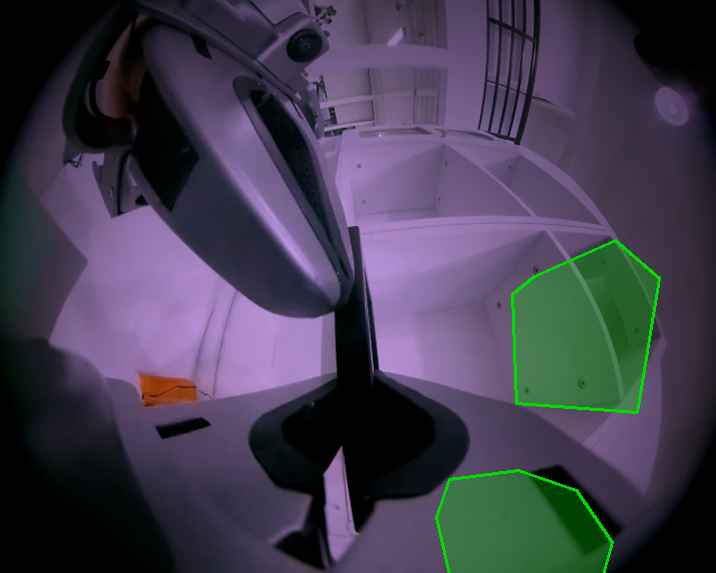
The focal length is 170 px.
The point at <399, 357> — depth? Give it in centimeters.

37.4 cm

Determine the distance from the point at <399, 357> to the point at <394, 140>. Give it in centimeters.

64.7 cm

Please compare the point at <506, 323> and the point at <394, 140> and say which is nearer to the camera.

the point at <506, 323>

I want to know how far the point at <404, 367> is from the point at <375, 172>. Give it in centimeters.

61.0 cm

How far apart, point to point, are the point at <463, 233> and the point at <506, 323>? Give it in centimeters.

27.9 cm

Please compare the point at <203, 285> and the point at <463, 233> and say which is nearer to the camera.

the point at <463, 233>

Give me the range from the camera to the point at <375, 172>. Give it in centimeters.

52.9 cm

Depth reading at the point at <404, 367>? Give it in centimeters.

36.1 cm

